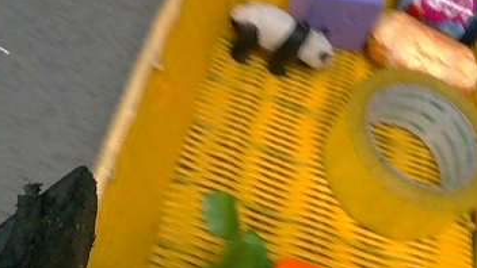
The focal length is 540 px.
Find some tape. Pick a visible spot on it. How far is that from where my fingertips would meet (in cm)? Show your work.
Where the fingertips would meet: pixel (321, 187), depth ≈ 10.2 cm
Tape: pixel (397, 206), depth ≈ 33.2 cm
Forward = object depth − fingertip depth = 33.2 − 10.2 = 23.0 cm
Right of the fingertips ≈ 7.0 cm
Down from the fingertips ≈ 5.3 cm
Total distance = √(forward² + right² + down²) = √(23.0² + 7.0² + 5.3²) = 24.6 cm
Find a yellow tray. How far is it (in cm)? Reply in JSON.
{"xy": [205, 122], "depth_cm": 37.5}
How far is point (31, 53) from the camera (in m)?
0.380
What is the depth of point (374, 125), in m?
0.419
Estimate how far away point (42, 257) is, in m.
0.078
